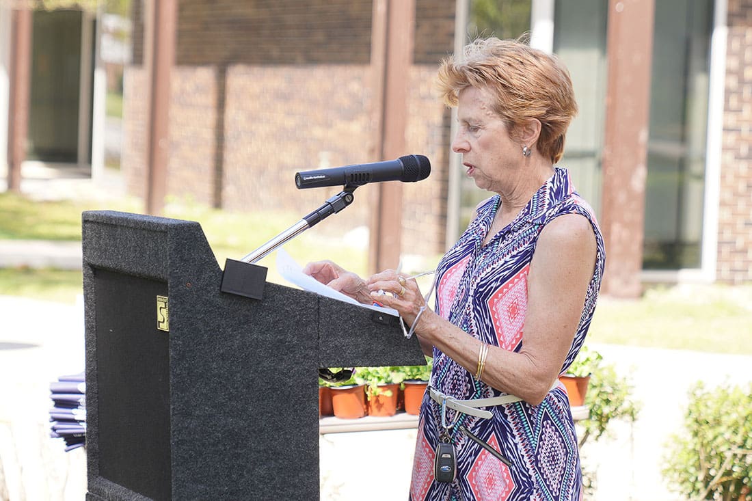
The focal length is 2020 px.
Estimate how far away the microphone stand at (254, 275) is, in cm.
384.7
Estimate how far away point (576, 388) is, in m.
8.12
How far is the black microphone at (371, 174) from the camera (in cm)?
454.0
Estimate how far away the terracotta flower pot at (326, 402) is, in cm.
757.6
